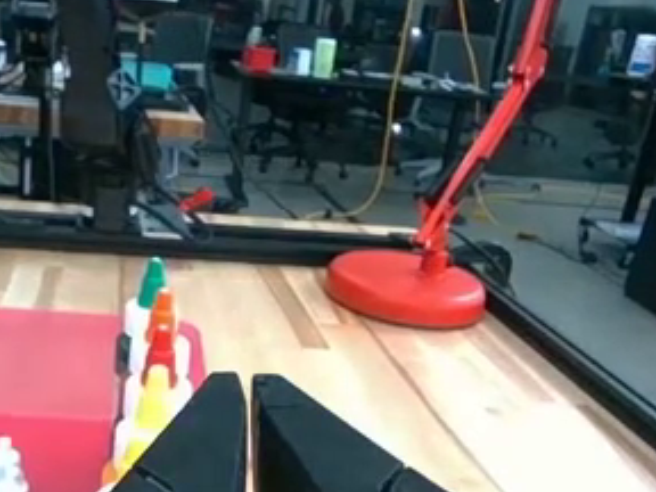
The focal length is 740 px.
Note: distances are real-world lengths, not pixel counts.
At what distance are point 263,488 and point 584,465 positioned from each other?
1.477 feet

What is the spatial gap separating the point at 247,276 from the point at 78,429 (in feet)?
1.129

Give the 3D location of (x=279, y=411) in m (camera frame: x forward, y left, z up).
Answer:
(0.090, 0.006, -0.020)

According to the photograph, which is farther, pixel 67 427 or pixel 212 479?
pixel 67 427

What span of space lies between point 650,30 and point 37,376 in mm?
4530

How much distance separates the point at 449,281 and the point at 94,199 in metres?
0.360

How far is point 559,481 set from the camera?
46.8 cm

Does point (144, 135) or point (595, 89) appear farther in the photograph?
point (595, 89)

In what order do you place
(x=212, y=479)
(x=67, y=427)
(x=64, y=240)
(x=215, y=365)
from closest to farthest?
1. (x=212, y=479)
2. (x=67, y=427)
3. (x=215, y=365)
4. (x=64, y=240)

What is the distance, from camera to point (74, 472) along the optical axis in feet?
1.222

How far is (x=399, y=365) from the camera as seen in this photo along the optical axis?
59.4 cm

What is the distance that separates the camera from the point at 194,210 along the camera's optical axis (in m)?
0.840

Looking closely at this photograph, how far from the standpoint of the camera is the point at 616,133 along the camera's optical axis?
464.8 cm

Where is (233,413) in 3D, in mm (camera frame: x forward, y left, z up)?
(89, 12, -20)

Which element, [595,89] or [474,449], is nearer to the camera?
[474,449]

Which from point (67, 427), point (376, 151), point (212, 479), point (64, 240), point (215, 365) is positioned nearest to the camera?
point (212, 479)

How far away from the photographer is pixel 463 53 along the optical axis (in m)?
4.084

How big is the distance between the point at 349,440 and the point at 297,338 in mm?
537

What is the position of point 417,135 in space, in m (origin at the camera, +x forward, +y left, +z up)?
(4.281, -0.468, 0.600)

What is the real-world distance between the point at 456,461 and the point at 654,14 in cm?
441.7

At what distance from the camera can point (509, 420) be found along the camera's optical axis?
535mm

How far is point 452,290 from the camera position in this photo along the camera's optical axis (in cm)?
72.2

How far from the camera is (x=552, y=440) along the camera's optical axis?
1.705 feet
